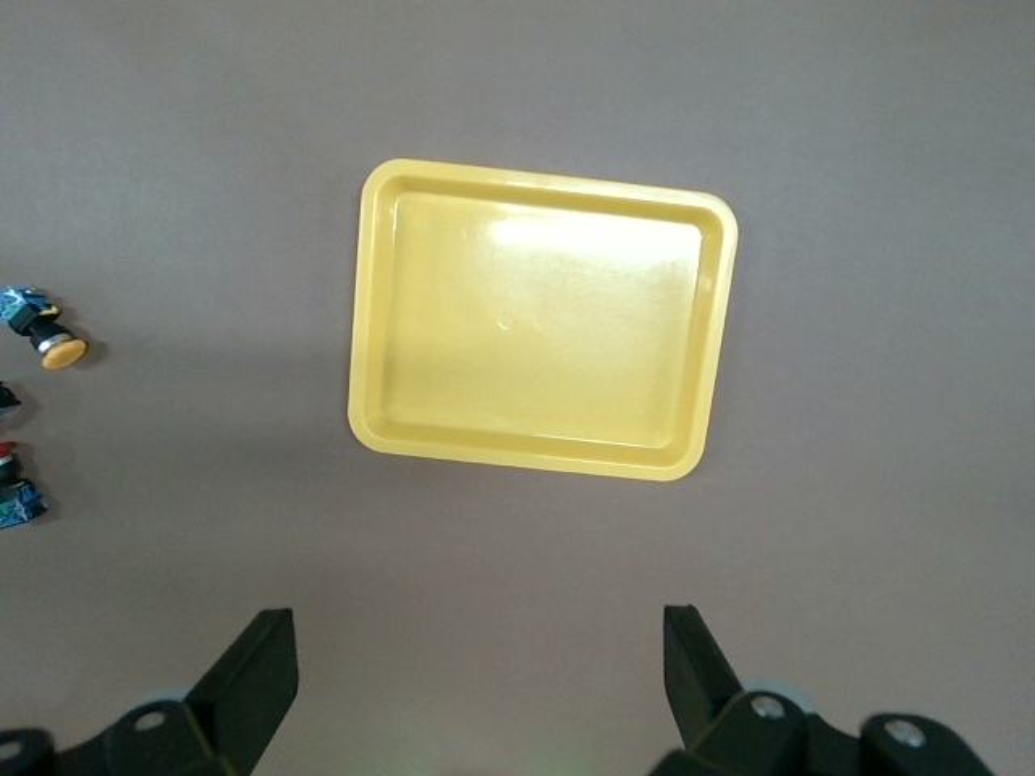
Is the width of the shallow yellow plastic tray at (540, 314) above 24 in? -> No
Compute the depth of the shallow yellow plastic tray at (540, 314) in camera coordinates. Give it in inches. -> 23.1 in
